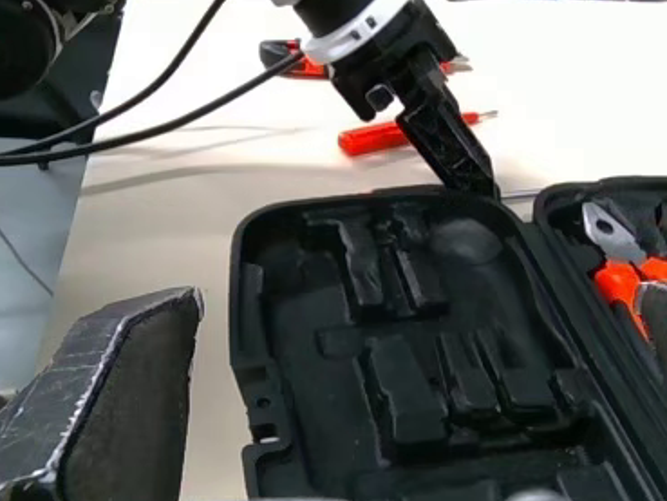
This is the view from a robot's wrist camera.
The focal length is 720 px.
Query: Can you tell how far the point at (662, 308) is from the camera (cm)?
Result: 9.1
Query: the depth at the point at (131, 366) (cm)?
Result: 7.2
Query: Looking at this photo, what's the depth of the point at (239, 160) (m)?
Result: 0.411
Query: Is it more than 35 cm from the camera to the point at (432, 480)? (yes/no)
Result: No
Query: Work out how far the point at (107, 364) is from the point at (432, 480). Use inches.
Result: 7.2
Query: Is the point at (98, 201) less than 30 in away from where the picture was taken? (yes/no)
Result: Yes
